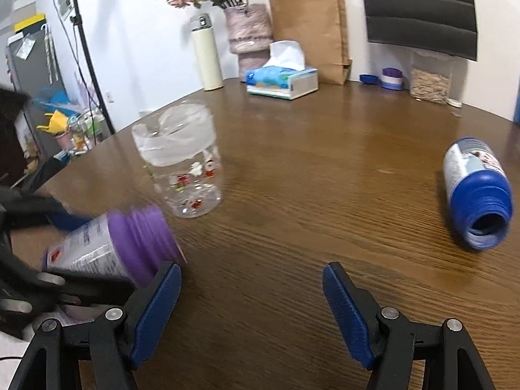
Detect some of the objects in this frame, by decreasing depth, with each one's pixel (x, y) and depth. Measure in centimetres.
white tumbler bottle: [203, 39]; 56.1 cm
flower vase: [249, 27]; 54.1 cm
purple lid: [395, 73]; 47.3 cm
tissue box: [273, 81]; 46.3 cm
clear plastic jar: [430, 80]; 38.4 cm
clear plastic cup: [177, 143]; 17.4 cm
purple lid: [143, 240]; 14.0 cm

